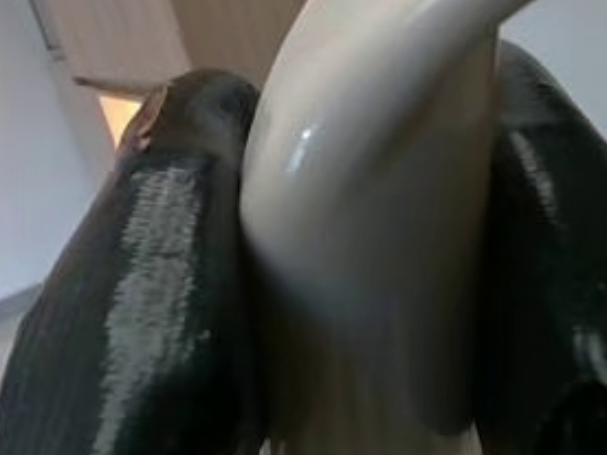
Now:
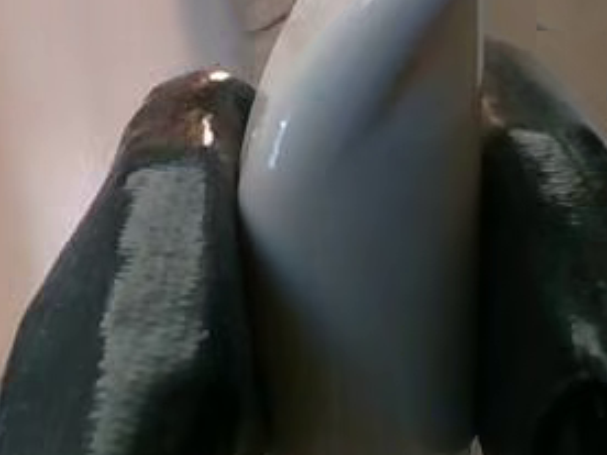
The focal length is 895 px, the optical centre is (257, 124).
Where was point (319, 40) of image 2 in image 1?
moved
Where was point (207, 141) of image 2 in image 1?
on the gripper
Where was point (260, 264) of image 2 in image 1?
on the gripper
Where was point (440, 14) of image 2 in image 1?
on the gripper
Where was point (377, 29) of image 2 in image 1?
moved
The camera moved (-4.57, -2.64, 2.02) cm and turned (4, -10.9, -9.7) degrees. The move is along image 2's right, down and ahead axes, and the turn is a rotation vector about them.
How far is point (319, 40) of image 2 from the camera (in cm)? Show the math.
Match in image 1: it moved, so can't triangulate
Depth by eye ≈ 6.3 cm
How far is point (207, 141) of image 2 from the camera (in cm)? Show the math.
Match in image 1: it moves with the camera, so can't triangulate
Depth by eye ≈ 7.1 cm
